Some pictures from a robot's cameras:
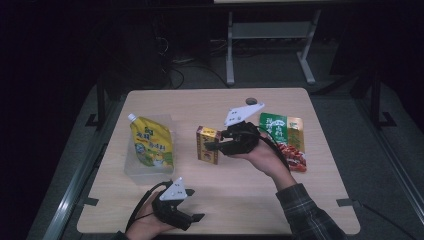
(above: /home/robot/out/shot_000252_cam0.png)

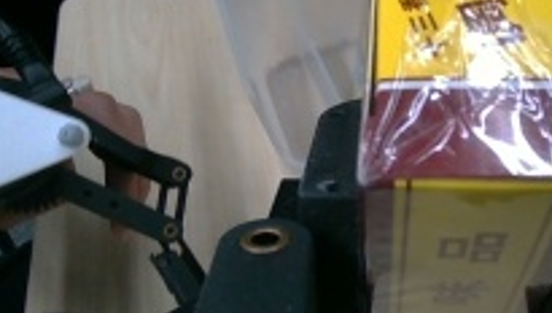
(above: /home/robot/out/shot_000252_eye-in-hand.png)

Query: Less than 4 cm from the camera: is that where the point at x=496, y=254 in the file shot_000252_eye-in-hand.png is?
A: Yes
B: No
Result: B
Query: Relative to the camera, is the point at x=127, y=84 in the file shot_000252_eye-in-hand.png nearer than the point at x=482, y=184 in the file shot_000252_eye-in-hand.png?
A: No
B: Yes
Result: A
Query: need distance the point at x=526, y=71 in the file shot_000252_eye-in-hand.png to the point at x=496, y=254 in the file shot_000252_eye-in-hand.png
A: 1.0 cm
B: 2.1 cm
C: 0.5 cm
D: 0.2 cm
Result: B
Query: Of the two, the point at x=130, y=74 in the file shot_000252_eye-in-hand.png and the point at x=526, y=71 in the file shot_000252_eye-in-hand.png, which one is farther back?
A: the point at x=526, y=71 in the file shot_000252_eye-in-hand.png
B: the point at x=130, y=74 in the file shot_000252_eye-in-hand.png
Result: B
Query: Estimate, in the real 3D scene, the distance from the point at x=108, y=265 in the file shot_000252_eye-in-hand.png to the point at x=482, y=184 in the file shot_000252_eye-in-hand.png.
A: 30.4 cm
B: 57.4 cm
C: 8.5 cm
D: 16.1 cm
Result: A
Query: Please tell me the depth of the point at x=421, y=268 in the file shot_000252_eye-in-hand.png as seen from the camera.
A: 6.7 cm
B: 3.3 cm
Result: A
